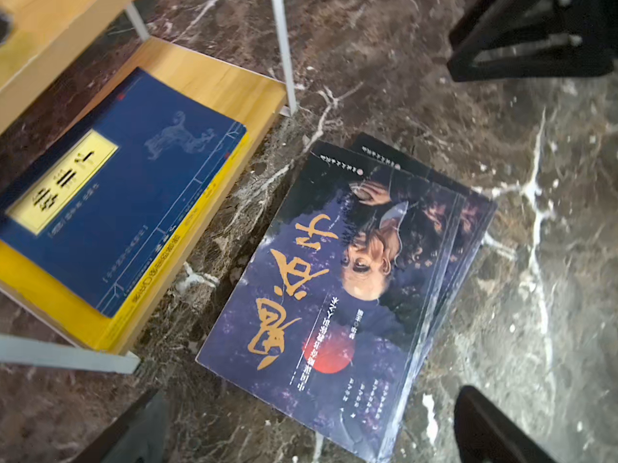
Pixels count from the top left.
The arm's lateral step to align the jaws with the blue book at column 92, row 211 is 7 inches left.
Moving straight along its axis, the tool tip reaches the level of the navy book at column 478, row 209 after 8 inches.
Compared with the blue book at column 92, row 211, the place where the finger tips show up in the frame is lower.
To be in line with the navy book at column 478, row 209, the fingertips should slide 6 inches right.
